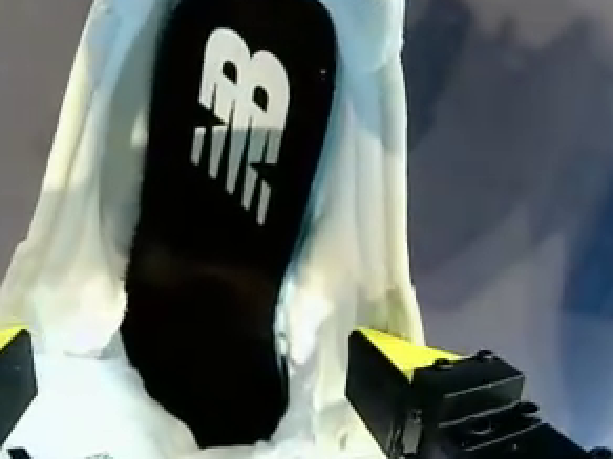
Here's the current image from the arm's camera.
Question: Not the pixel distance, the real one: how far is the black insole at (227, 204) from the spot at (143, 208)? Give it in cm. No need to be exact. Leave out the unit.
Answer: 3

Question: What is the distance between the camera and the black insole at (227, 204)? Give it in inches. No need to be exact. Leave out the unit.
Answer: 6

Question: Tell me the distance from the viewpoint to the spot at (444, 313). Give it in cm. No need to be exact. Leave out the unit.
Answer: 24

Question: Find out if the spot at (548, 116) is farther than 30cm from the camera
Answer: No

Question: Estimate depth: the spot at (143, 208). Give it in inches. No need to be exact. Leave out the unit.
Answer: 6

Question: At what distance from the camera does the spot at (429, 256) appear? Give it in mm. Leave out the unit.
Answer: 218

